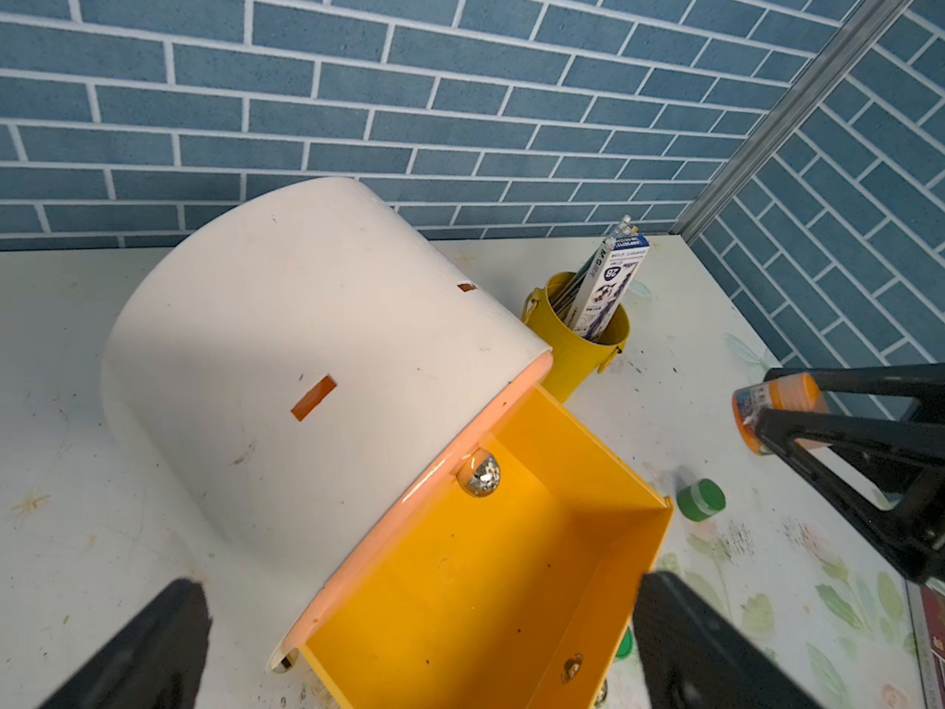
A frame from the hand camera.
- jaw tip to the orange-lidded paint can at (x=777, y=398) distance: 24 centimeters.
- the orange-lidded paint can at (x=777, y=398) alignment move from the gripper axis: Right: 18 centimeters, then down: 7 centimeters.
